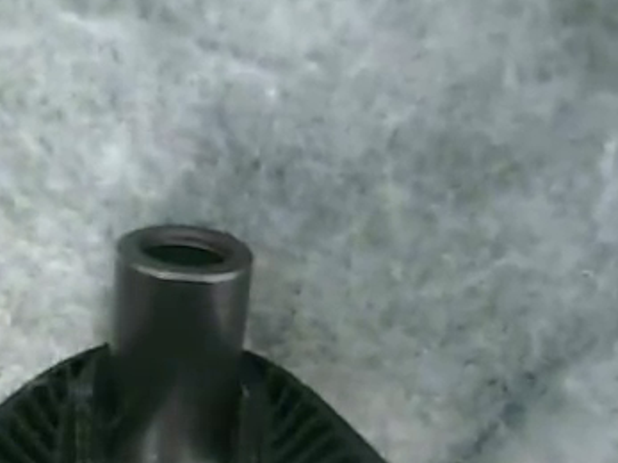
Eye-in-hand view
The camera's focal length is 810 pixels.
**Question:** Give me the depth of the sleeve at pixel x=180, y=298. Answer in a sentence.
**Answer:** Along the camera's viewing axis, the sleeve at pixel x=180, y=298 is 9.8 centimetres out.

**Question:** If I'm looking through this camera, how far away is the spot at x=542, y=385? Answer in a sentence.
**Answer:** The spot at x=542, y=385 lies at roughly 12.9 centimetres from the camera.

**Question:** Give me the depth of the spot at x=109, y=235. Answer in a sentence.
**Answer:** The estimated depth of the spot at x=109, y=235 from the camera is 11.4 centimetres.

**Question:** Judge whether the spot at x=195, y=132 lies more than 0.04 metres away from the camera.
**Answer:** yes

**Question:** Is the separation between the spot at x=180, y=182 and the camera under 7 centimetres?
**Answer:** no

